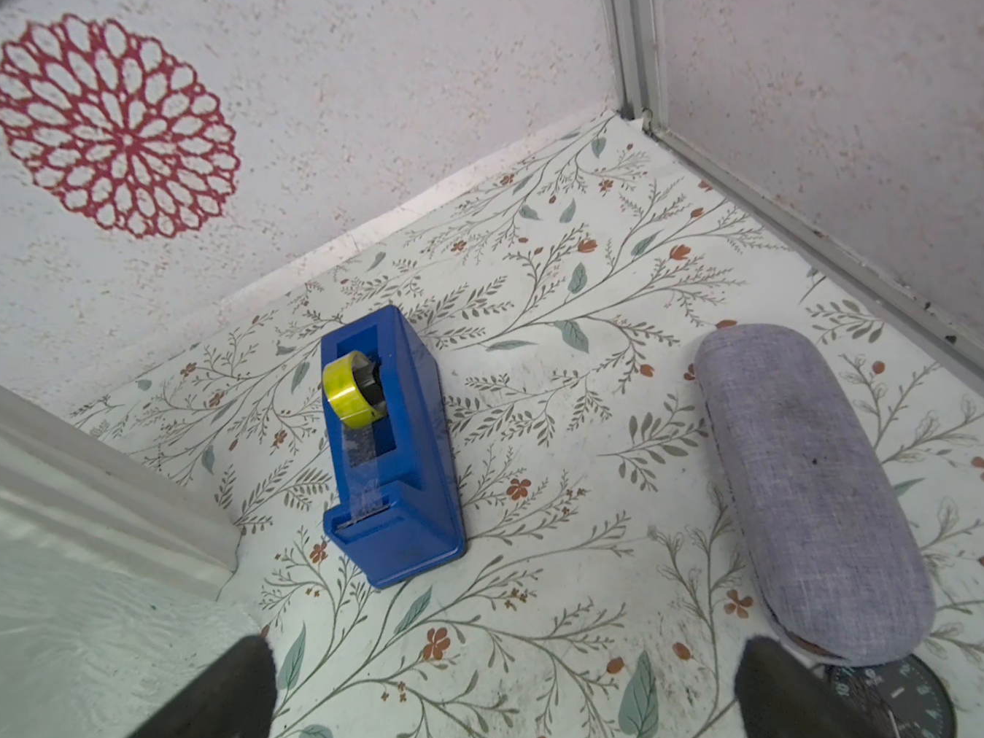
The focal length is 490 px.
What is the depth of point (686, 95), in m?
0.480
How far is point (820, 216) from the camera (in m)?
0.384
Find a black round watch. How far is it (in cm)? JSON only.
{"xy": [898, 708], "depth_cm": 18.1}
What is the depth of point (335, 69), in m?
0.445
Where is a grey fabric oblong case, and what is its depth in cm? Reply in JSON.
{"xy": [806, 483], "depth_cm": 20.1}
